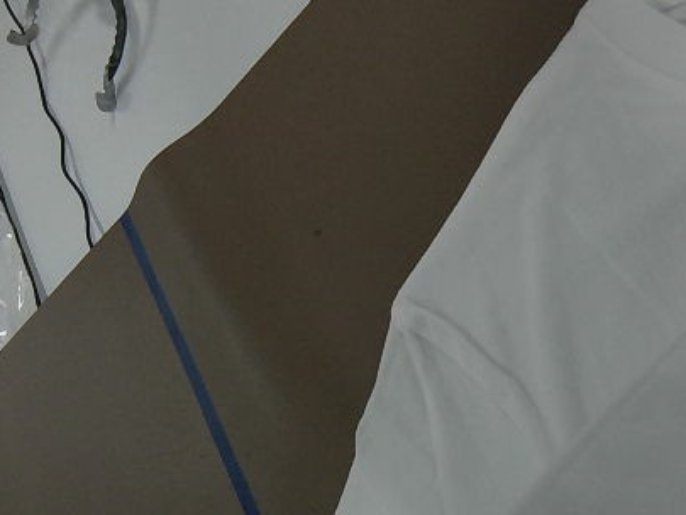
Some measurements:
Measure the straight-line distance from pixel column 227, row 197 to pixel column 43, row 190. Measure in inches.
14.6 inches
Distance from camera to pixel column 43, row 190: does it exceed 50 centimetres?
yes
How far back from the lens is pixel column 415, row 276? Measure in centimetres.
38.8 centimetres
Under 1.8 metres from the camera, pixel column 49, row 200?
yes
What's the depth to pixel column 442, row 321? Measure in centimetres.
37.5 centimetres
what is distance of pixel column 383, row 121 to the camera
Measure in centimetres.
41.3 centimetres
